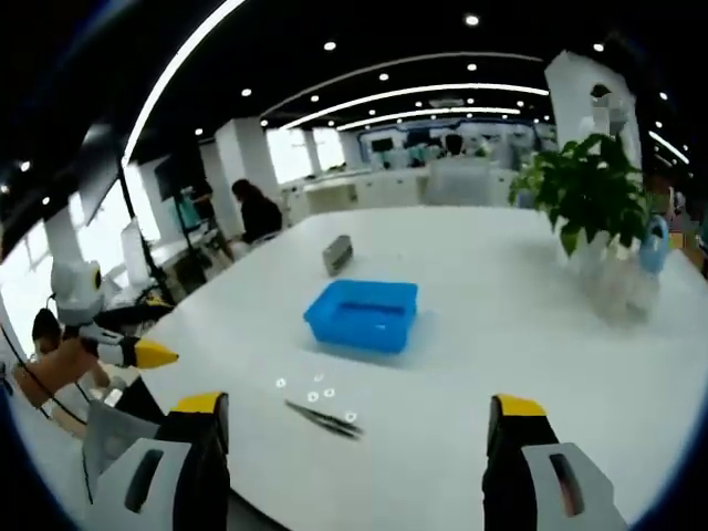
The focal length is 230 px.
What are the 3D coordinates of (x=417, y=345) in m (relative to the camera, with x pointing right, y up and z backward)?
(0.092, -0.097, -0.341)

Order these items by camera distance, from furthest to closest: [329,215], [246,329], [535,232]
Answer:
[329,215], [535,232], [246,329]

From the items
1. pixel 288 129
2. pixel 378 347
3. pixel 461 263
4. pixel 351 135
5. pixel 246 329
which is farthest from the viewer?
pixel 351 135

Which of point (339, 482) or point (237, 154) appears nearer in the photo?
point (339, 482)

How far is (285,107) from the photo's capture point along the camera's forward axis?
11.808 feet

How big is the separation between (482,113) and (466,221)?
208.18 inches

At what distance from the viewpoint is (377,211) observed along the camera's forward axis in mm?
1048

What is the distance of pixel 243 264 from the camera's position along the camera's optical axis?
2.532 ft

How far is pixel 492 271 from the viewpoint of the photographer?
1.558 ft

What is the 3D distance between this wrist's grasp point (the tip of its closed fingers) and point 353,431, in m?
0.160

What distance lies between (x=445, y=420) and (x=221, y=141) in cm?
449.9

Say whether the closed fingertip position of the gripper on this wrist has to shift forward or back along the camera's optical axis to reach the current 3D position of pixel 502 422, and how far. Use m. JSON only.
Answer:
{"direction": "back", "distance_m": 0.062}

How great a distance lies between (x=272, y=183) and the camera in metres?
3.876

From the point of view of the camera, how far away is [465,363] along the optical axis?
292 mm

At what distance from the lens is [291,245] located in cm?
84.3

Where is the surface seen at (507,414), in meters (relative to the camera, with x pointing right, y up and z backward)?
(0.058, -0.051, -0.067)

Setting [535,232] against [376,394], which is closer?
[376,394]

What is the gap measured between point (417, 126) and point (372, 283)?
5.641 meters

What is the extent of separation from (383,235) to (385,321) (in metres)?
0.434

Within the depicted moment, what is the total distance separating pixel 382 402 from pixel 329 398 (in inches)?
2.79

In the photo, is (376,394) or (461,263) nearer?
(376,394)

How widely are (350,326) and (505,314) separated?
0.271m

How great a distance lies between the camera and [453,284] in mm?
460

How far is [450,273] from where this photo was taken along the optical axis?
49.8 cm

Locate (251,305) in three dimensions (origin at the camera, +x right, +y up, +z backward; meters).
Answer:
(-0.253, -0.056, -0.520)

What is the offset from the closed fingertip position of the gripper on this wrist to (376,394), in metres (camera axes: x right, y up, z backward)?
(0.021, -0.084, -0.154)

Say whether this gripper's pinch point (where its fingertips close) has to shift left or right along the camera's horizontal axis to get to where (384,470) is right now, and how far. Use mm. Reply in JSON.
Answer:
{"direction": "right", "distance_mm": 25}
